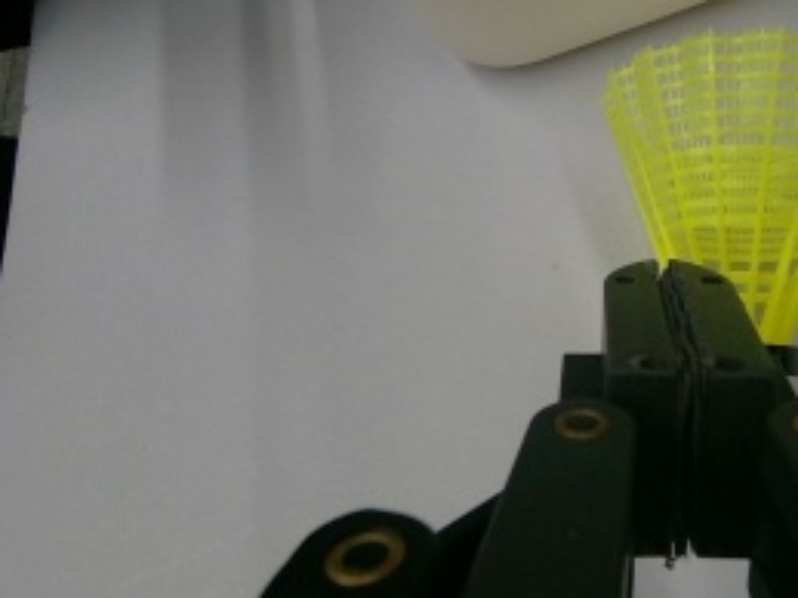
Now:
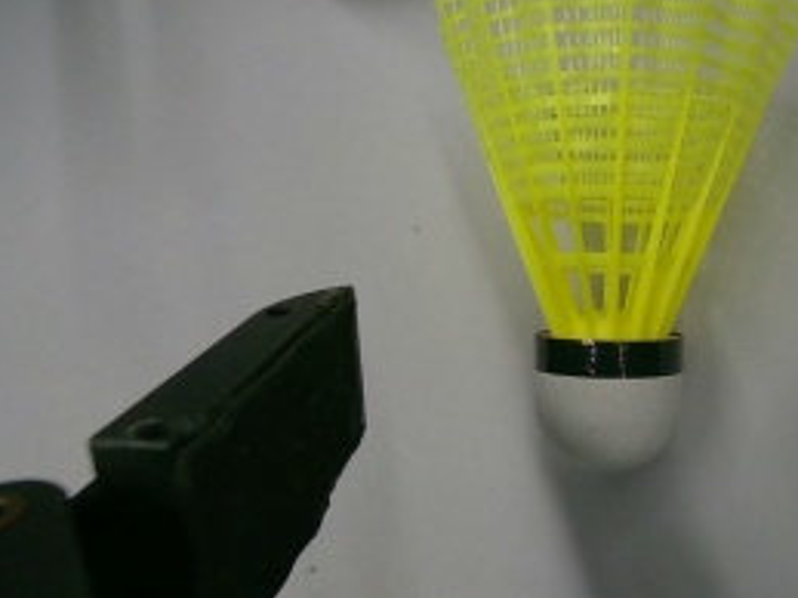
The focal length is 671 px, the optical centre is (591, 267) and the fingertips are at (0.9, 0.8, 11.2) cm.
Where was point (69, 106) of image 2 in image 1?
[255, 166]
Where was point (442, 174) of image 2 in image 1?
[576, 222]
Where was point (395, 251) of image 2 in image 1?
[537, 284]
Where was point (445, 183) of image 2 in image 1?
[579, 229]
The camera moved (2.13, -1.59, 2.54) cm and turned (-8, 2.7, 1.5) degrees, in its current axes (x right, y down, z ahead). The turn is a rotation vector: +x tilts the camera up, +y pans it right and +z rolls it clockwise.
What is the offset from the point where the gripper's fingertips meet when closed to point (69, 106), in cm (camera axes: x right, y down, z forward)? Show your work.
Match in image 1: (255, 166)
Lens distortion: small
With the camera's turn undone = (255, 166) rotated by (8, -2.7, -1.5) degrees = (199, 73)
Shift in x = 199 − 69 = 130 px
Pixels from centre = 199 − 591 = -392 px
Depth = (focal length × move right − pixels from centre × move ahead) / shift = (671 × 2.13 − (-392) × 2.54) / 130 = (1429.23 − (-995.68)) / 130 = 2424.91 / 130 = 18.7 cm
Right of the camera ≈ -14.7 cm
Down from the camera ≈ -4.5 cm
Offset = (right, down, depth) − fingertips = (-14.7, -4.5, 18.7) − (0.9, 0.8, 11.2) = (-15.6, -5.3, 7.5) cm
Would closing now pinch that exact spot? no
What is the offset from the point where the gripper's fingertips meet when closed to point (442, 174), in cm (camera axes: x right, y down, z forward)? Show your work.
Match in image 1: (576, 222)
Lens distortion: small
With the camera's turn undone = (576, 222) rotated by (8, -2.7, -1.5) degrees = (541, 127)
Shift in x = 541 − 442 = 99 px
Pixels from centre = 541 − 591 = -50 px
Depth = (focal length × move right − pixels from centre × move ahead) / shift = (671 × 2.13 − (-50) × 2.54) / 99 = (1429.23 − (-127)) / 99 = 1556.23 / 99 = 15.7 cm
Right of the camera = (x − centre x) × depth / focal length = (442 − 591) × 15.7 / 671 = -3.5 cm
Down from the camera = (y − centre y) × depth / focal length = (174 − 267) × 15.7 / 671 = -2.2 cm
Offset = (right, down, depth) − fingertips = (-3.5, -2.2, 15.7) − (0.9, 0.8, 11.2) = (-4.4, -3.0, 4.5) cm
Would closing now pinch that exact spot? no
